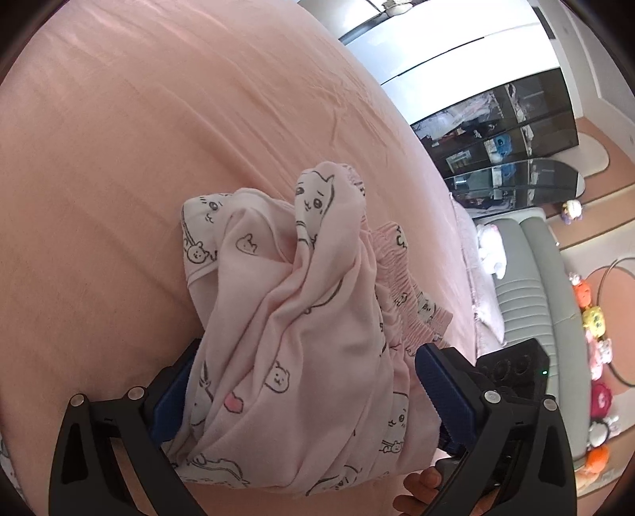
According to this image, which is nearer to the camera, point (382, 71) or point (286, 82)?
point (286, 82)

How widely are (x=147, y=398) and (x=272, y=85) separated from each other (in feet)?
0.971

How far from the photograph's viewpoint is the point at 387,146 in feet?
1.442

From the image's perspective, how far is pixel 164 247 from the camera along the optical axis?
0.111m

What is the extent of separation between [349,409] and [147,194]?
149 mm

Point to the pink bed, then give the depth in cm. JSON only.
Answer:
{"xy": [119, 167], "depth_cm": 9.8}

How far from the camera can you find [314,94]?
10.89 inches

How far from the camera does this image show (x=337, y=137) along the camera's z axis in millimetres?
279

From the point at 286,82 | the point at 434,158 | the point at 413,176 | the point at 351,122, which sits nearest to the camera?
the point at 286,82

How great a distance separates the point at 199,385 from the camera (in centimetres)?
7.9

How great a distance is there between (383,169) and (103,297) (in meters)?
0.401

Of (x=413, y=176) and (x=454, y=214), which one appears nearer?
(x=413, y=176)

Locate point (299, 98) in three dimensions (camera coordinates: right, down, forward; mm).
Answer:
(-17, -211, 245)

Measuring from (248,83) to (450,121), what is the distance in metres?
1.799

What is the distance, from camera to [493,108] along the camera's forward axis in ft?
3.664

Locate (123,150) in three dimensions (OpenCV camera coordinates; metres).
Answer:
(-0.113, -0.073, 0.100)

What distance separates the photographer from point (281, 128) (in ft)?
0.660

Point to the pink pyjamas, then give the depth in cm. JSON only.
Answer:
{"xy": [301, 301], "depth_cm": 8.9}

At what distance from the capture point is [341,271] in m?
0.099
